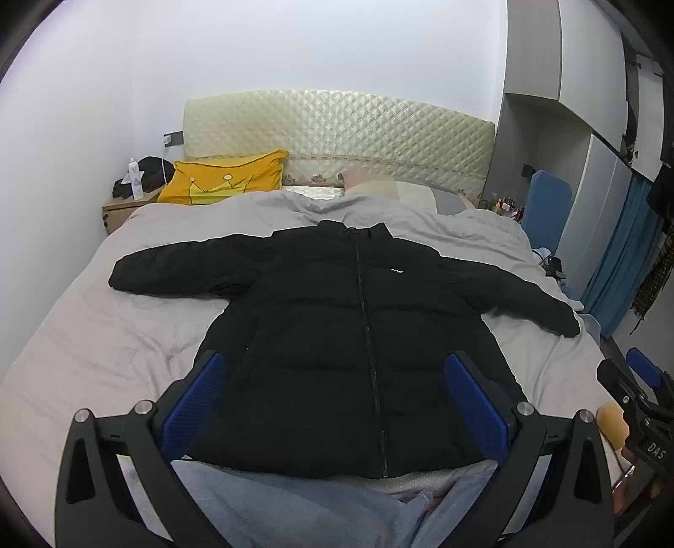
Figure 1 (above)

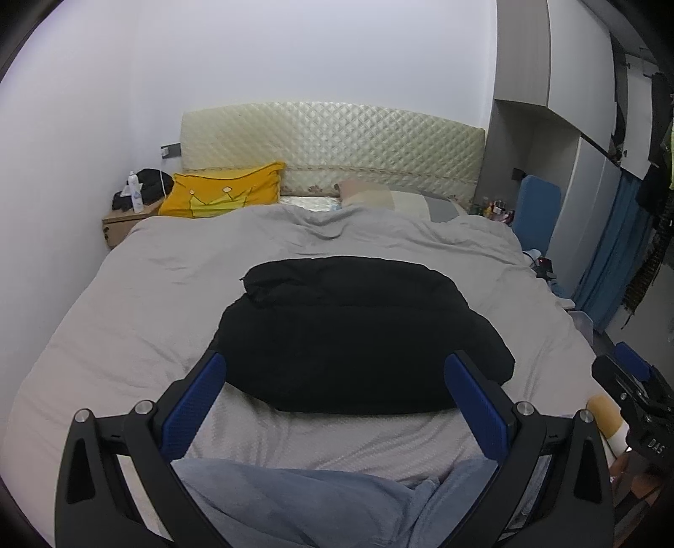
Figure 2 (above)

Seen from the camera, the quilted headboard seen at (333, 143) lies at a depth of 122 centimetres.
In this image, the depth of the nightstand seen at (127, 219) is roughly 102 centimetres.
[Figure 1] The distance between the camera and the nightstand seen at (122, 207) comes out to 101 centimetres.
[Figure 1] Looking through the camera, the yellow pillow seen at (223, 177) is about 110 centimetres away.
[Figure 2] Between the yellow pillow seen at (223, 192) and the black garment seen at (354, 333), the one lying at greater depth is the yellow pillow.
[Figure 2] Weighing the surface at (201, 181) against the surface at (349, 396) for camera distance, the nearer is the surface at (349, 396).
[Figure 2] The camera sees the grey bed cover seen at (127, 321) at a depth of 51 centimetres.
